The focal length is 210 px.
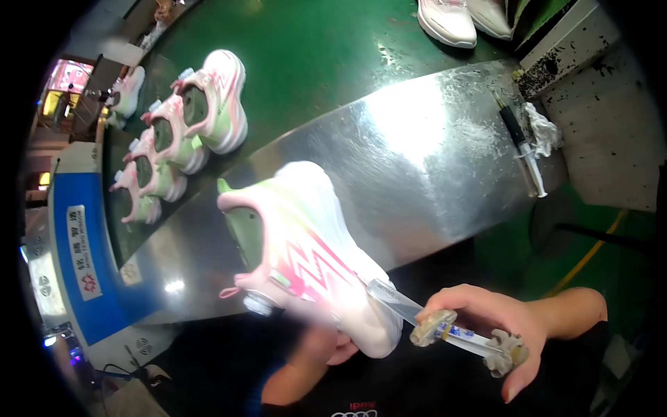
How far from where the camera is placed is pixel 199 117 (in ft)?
0.776

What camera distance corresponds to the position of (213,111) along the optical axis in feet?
0.828

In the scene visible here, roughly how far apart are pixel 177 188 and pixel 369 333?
1.404ft

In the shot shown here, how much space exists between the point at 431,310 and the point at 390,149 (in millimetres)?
204

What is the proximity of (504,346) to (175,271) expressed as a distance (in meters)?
0.557

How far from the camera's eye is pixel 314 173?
23.1 cm

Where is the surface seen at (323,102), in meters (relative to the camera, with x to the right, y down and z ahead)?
(-0.036, -0.176, 0.301)

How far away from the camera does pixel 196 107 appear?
229 mm

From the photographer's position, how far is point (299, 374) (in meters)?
0.249

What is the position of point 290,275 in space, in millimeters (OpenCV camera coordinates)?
(-48, 52, 176)

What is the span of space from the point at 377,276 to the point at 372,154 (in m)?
0.154

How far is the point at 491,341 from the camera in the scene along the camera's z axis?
105mm

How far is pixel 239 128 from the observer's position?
0.305 metres

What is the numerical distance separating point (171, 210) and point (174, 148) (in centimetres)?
17.4

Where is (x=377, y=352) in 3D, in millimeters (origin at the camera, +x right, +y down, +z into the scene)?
(35, 152, 200)

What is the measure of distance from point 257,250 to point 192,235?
0.274 meters

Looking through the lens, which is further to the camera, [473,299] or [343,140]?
[343,140]

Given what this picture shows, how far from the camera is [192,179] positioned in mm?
350

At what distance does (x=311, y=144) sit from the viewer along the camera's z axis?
28.3 cm

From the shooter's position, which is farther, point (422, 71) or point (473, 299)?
point (422, 71)
